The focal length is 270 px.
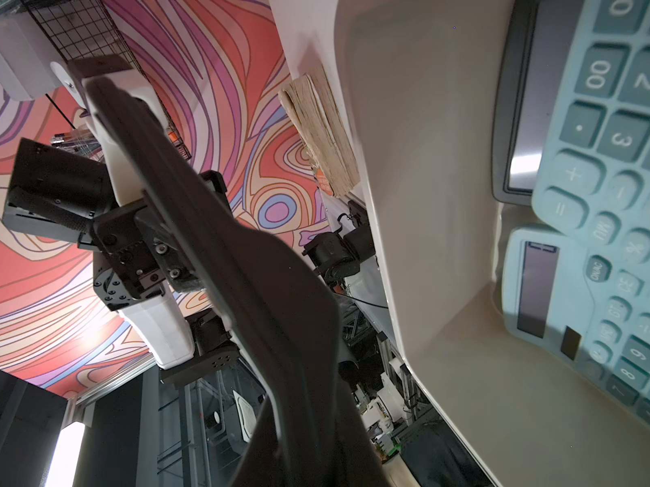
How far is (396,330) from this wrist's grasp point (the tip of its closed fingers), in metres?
0.168

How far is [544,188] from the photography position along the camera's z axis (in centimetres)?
16.7

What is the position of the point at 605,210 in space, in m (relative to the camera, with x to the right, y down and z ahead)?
(0.140, -0.015, 0.142)

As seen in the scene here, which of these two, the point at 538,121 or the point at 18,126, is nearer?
the point at 538,121

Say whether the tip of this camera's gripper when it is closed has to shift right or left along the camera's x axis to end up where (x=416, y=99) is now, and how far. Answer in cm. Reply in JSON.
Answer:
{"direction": "right", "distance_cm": 5.1}

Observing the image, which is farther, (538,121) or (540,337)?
(540,337)

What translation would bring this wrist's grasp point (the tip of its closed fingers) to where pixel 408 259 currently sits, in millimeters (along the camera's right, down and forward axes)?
(65, -39, 110)

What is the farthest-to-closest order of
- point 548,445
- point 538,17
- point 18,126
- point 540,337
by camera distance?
point 18,126
point 540,337
point 548,445
point 538,17

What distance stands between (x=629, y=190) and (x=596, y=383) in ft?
0.523

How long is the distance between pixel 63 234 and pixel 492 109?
13.87 inches

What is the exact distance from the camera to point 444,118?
0.159 meters

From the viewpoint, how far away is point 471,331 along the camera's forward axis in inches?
10.56

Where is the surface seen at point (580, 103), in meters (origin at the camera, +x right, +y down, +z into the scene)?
(0.119, -0.061, 0.132)

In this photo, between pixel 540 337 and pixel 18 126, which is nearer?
pixel 540 337

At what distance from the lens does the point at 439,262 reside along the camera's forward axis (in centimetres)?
22.3

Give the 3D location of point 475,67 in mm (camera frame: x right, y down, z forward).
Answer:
(81, -89, 151)

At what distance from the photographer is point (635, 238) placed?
0.442 ft

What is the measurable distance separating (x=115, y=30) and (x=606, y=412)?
0.696 metres

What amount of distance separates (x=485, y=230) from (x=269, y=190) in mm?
611

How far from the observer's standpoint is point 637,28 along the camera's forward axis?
0.355ft

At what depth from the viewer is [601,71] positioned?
12.2 cm

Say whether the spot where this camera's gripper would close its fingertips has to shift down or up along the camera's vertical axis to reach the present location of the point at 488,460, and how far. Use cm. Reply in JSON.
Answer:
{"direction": "down", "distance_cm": 9.9}

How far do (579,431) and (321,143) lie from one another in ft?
1.452

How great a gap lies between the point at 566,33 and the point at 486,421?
0.242m

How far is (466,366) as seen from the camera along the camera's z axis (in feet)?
0.833

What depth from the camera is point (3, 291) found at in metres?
0.569

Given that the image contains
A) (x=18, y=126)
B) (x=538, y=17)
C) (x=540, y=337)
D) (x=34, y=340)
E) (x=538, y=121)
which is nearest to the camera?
(x=538, y=17)
